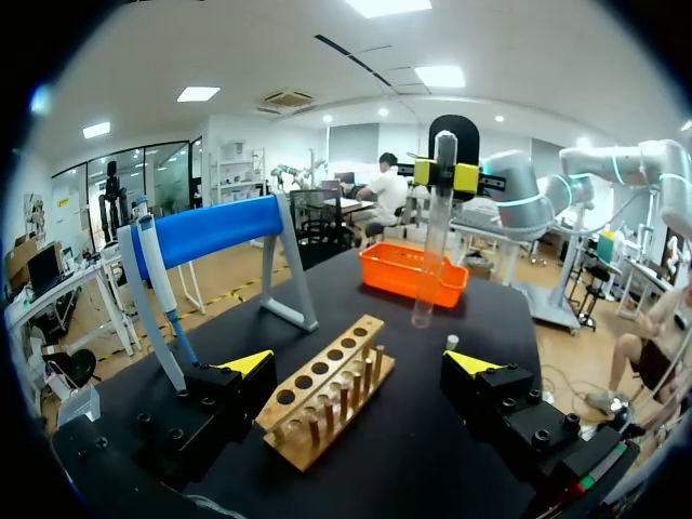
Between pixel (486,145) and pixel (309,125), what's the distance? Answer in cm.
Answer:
About 442.0 centimetres apart.
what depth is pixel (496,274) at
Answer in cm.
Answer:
The camera is 247.5 centimetres from pixel (496,274).
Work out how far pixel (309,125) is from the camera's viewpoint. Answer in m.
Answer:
I'd estimate 5.180 metres.
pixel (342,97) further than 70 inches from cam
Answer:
Yes
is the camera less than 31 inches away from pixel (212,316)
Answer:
No
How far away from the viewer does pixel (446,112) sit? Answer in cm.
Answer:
Around 345.1 centimetres.
